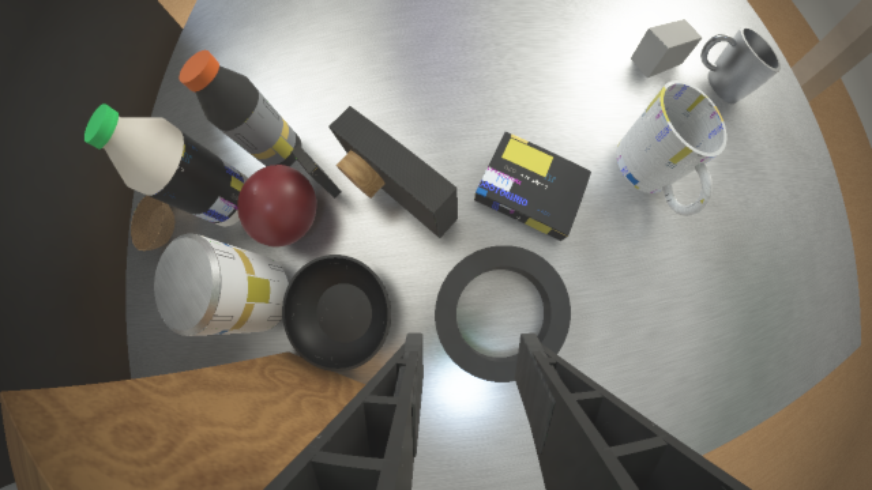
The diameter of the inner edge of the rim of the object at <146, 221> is 67 mm.
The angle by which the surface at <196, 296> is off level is 0 deg.
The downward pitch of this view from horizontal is 79 deg.
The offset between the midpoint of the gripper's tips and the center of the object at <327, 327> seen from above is 104 mm.
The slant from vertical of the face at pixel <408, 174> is 90 deg.
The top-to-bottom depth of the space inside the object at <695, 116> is 87 mm.
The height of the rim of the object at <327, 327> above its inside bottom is 26 mm.
